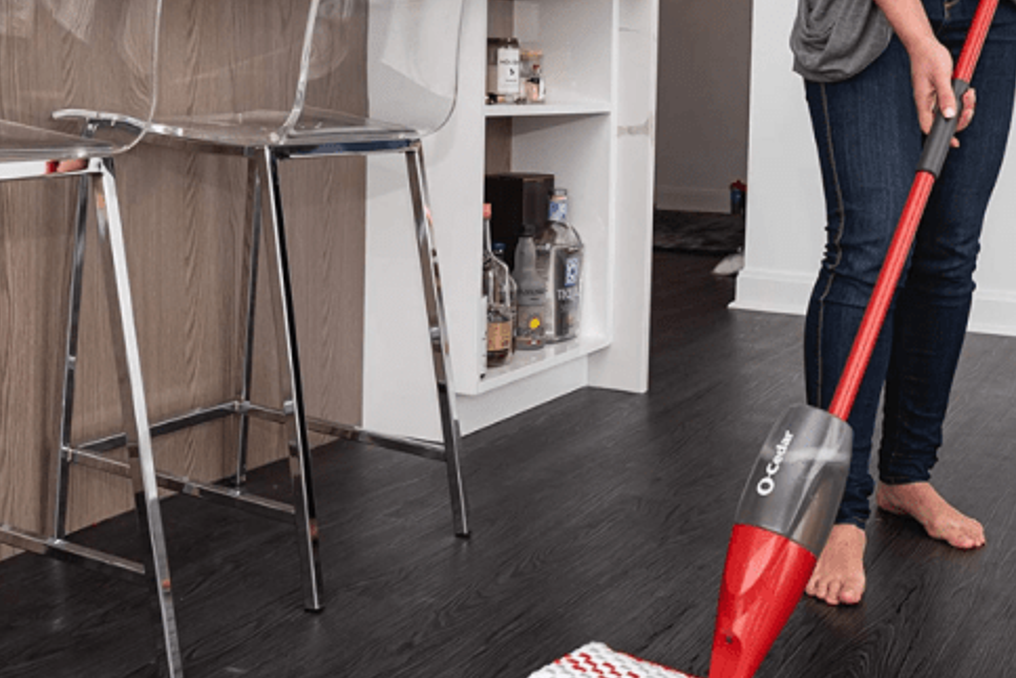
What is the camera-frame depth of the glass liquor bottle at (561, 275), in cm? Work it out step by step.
Edge pixels: (562, 188), (564, 341)
Actual size parallel to the image plane ≈ 29.7 cm
Apparent size = sqrt((564 - 562)^2 + (341 - 188)^2) = 153 px
Focal length ≈ 1380 px
Depth = focal length * actual size / apparent size = 1380 * 29.7 / 153 = 267.9 cm
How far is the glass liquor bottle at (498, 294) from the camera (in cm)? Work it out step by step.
Edge pixels: (491, 204), (490, 368)
Actual size parallel to the image plane ≈ 29.1 cm
Apparent size = sqrt((491 - 490)^2 + (368 - 204)^2) = 164 px
Depth = focal length * actual size / apparent size = 1380 * 29.1 / 164 = 244.9 cm
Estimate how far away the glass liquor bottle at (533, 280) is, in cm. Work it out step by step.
Edge pixels: (531, 226), (531, 350)
Actual size parallel to the image plane ≈ 23.7 cm
Apparent size = 350 - 226 = 124 px
Depth = focal length * actual size / apparent size = 1380 * 23.7 / 124 = 263.8 cm
